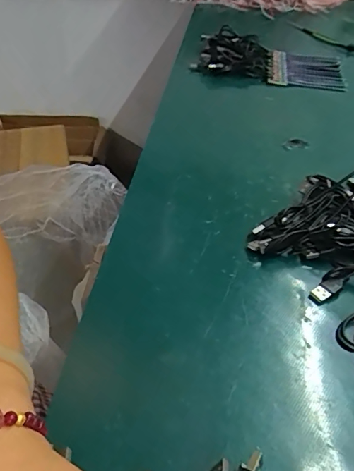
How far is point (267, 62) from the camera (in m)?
0.751
